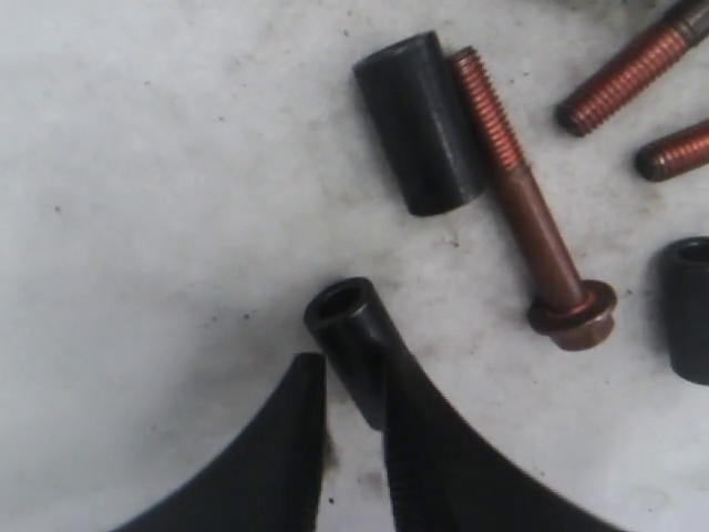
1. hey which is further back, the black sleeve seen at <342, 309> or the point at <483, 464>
The black sleeve seen at <342, 309> is deeper.
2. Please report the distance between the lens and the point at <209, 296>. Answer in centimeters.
12.6cm from the camera.
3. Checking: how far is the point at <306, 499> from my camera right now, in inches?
The depth is 3.1in.
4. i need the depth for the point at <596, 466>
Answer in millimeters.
Roughly 161mm from the viewpoint.
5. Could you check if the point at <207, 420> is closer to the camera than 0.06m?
No
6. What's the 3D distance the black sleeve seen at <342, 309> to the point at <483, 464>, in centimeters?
approx 5.8cm
